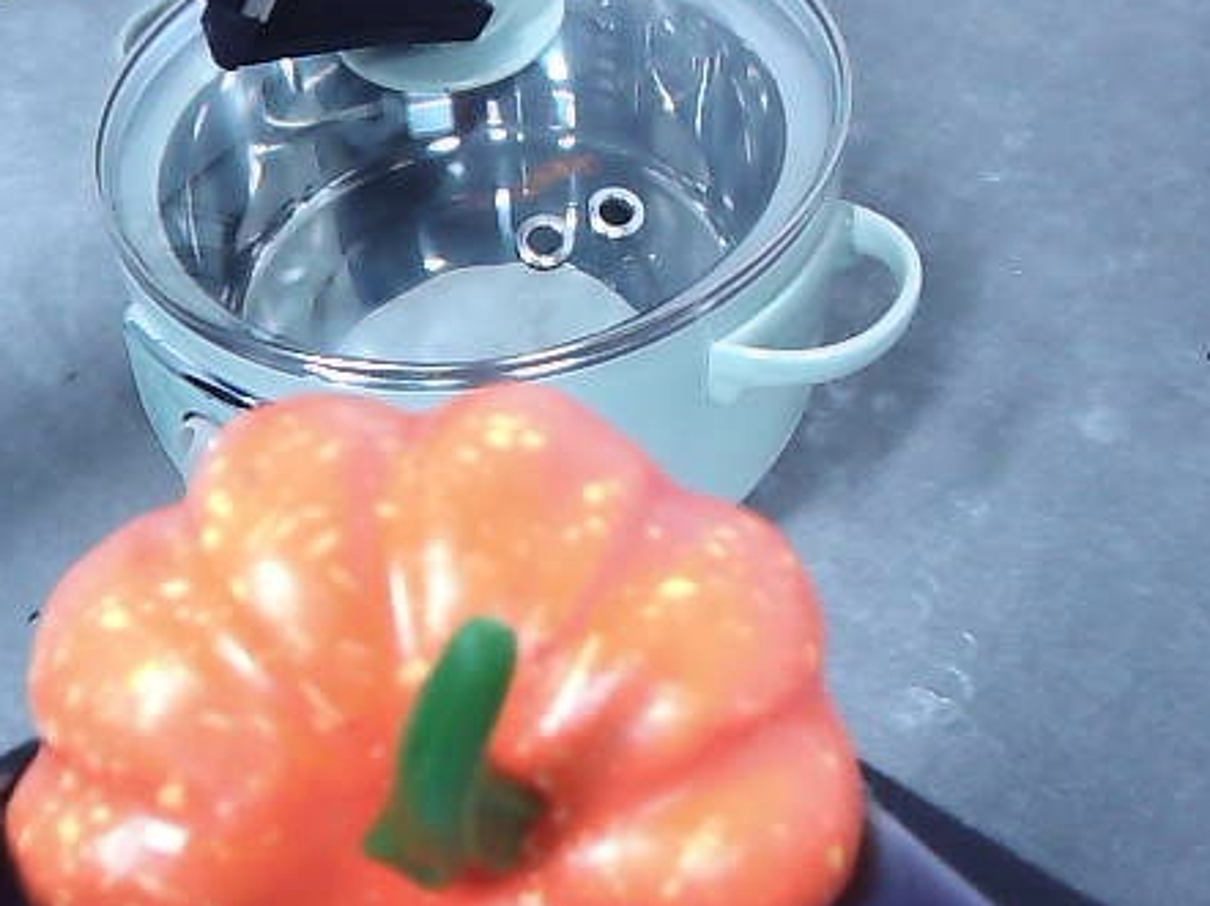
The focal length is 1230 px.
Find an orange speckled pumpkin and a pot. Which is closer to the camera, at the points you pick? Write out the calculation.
Orange speckled pumpkin: at (628, 707), depth ≈ 9.2 cm
Pot: at (710, 431), depth ≈ 38.0 cm
Comparison: 9.2 < 38.0
Answer: orange speckled pumpkin
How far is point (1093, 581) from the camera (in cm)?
43.0
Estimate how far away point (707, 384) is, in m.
0.362
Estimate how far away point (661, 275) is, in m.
0.499
